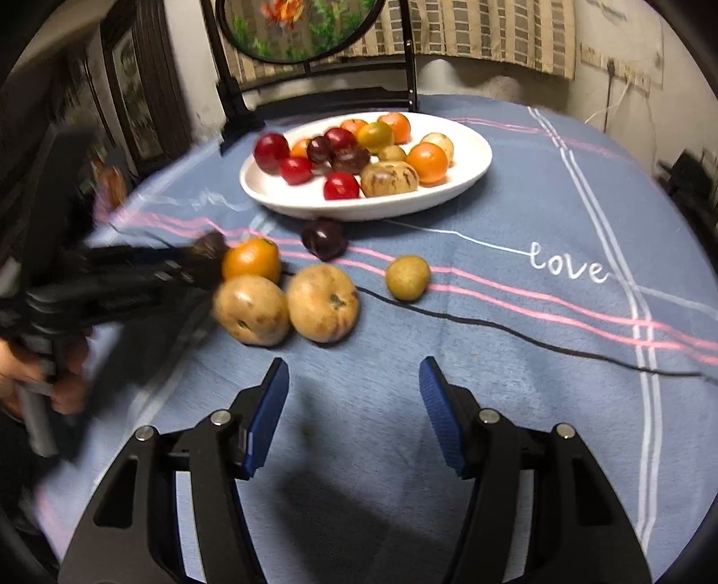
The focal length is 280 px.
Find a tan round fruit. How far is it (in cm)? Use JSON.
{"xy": [322, 297], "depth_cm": 13.9}
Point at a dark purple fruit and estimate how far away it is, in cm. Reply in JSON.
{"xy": [322, 238], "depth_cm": 18.5}
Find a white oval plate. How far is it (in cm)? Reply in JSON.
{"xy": [475, 144], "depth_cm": 24.0}
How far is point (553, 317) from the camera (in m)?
0.135
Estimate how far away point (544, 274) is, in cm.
15.5
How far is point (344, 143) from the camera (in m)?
0.269
